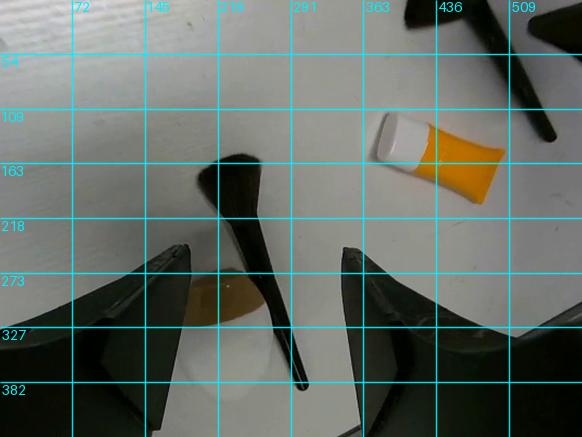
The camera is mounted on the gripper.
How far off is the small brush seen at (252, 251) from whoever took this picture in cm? approx. 27.0cm
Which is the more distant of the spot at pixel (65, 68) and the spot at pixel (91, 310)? the spot at pixel (65, 68)
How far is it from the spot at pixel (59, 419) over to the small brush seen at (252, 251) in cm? approx. 20.5cm
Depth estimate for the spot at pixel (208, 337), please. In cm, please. approx. 26.2cm
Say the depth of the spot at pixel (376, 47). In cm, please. approx. 27.0cm
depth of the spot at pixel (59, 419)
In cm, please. approx. 6.6cm
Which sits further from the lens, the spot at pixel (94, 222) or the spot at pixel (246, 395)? the spot at pixel (246, 395)
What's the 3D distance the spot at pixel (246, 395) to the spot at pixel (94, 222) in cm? approx. 15.9cm
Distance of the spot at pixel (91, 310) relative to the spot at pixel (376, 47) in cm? approx. 24.3cm
